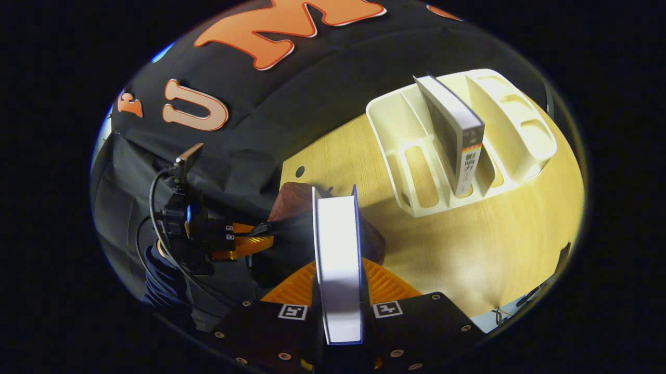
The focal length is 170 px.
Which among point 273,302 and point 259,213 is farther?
point 259,213

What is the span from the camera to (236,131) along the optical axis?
1.629ft

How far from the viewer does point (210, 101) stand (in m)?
0.309

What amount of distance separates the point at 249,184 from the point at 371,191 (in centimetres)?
57.7

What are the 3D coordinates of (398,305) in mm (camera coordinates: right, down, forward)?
(34, 67, 63)

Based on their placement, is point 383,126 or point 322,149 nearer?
point 383,126

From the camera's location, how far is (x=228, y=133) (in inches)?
19.52

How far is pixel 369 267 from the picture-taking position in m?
0.120

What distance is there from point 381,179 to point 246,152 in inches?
23.07

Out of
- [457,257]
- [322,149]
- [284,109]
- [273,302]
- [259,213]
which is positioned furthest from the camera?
[259,213]

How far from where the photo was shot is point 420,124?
0.329 metres

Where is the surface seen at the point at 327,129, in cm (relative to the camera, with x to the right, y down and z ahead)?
(-2.6, -26.3, 58.1)

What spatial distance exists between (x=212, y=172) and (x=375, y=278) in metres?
0.836

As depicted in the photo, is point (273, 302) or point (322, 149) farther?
point (322, 149)

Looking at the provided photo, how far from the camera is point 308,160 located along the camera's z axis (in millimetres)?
666

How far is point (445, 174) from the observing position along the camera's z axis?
13.12 inches

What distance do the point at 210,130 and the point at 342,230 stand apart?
63.6cm

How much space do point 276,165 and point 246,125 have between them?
321 mm

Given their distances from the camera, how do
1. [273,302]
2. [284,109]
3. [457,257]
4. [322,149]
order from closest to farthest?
[273,302] → [457,257] → [284,109] → [322,149]

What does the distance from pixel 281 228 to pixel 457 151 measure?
1.040ft

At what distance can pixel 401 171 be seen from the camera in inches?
15.58

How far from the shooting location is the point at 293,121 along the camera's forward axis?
1.654 feet

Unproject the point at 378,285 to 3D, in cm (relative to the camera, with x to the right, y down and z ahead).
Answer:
(3.0, 7.2, 9.4)
